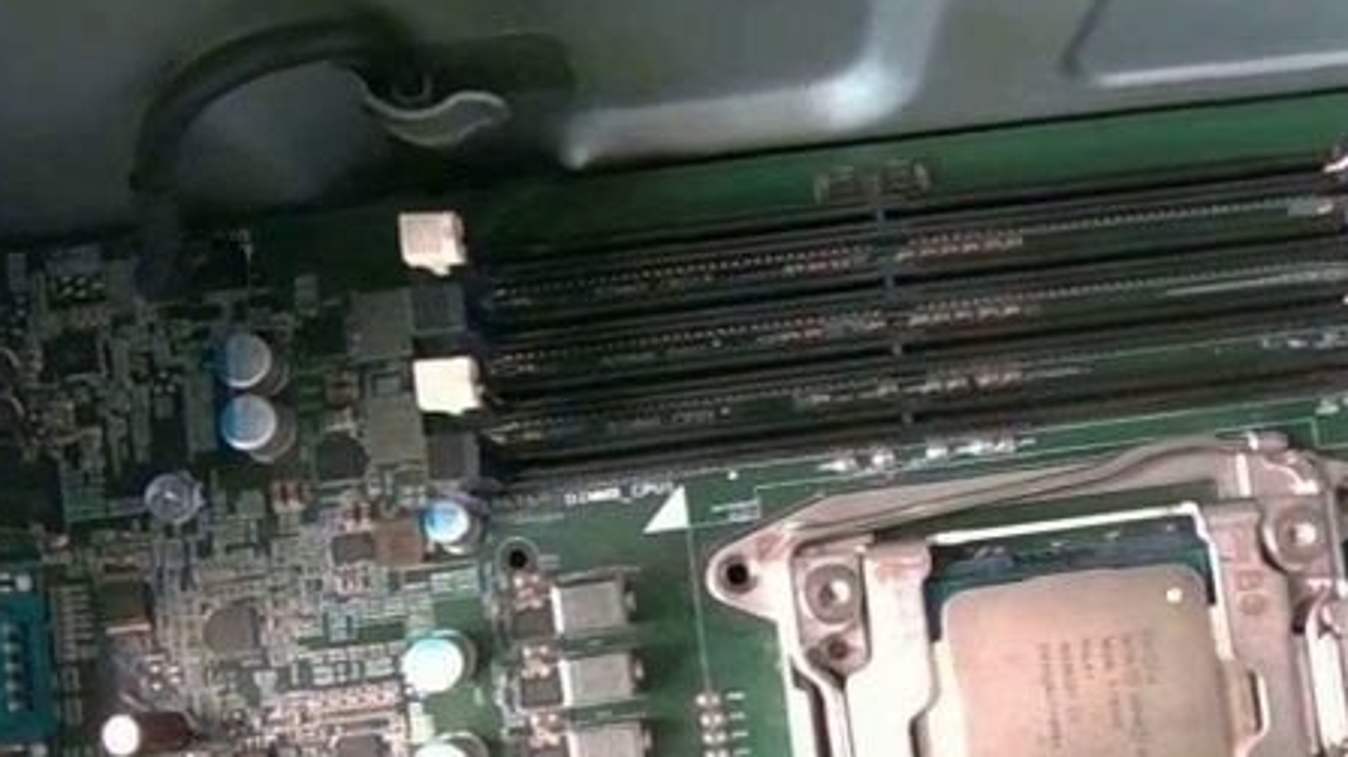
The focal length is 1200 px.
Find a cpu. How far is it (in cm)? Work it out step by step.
Pixel: (1084, 719)
Edge pixels: (931, 751), (1229, 702)
Size in the image = sqrt((1229 - 931)**2 + (751 - 702)**2) = 302 px
True size ~ 4.3 cm
Depth = focal length * true size / size in the image = 1200 * 4.3 / 302 = 17.1 cm
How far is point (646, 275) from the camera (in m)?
0.179
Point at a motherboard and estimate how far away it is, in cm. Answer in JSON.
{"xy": [269, 637], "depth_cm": 17.6}
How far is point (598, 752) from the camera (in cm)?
16.9
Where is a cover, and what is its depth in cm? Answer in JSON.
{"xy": [1316, 695], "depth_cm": 17.4}
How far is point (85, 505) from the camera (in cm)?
17.6
